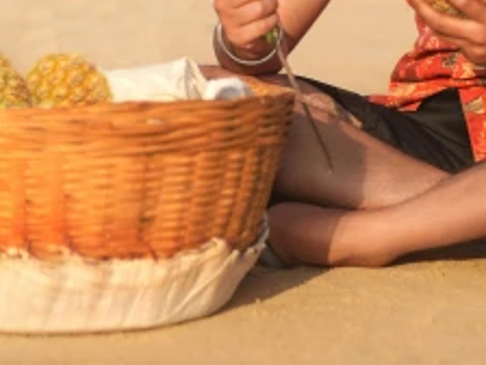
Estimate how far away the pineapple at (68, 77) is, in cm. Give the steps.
Opposite edges: (25, 84), (106, 77)
Physical size: about 17.9 cm
Apparent size = sqrt((106 - 25)^2 + (84 - 77)^2) = 81 px
Focal length: about 1520 px
Distance = focal length * physical size / apparent size = 1520 * 17.9 / 81 = 335.9 cm
